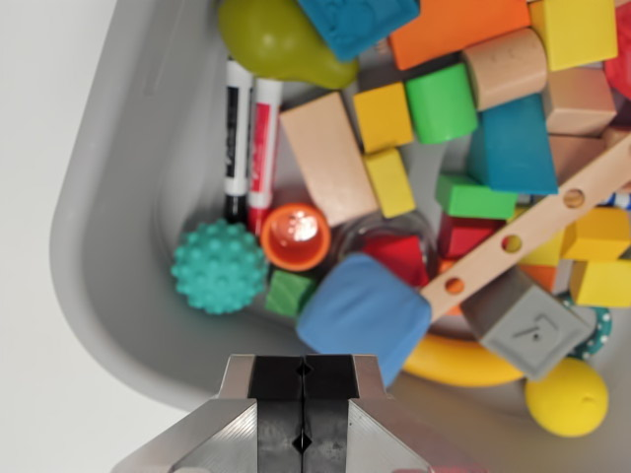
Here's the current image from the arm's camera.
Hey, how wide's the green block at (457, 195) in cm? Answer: Approx. 2.4 cm.
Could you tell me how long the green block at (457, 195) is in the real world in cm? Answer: Approx. 5.9 cm.
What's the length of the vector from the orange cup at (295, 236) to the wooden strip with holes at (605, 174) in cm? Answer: Approx. 22.4 cm.
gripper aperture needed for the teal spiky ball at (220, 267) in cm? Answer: Approx. 6.3 cm.
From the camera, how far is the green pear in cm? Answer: Approx. 29.7 cm.
